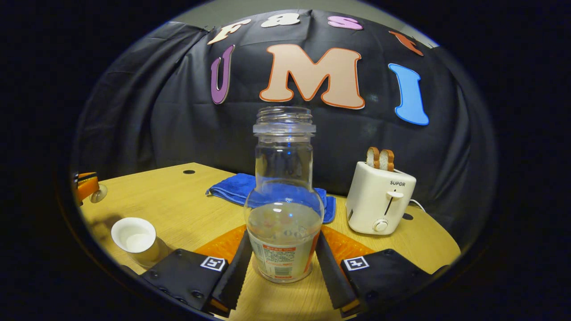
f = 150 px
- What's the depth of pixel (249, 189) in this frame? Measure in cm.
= 41.4
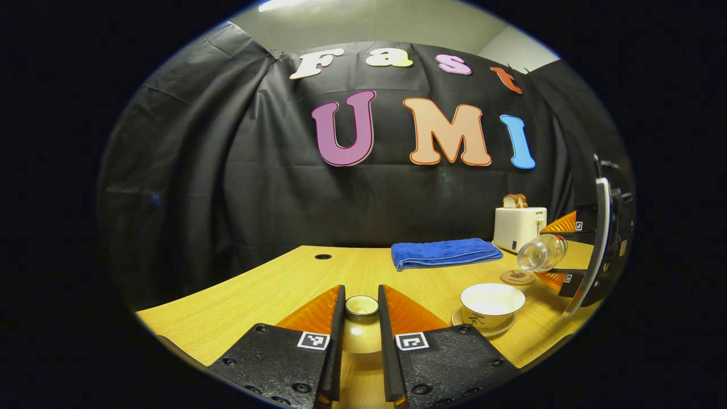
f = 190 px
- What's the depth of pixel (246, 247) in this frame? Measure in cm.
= 57.3
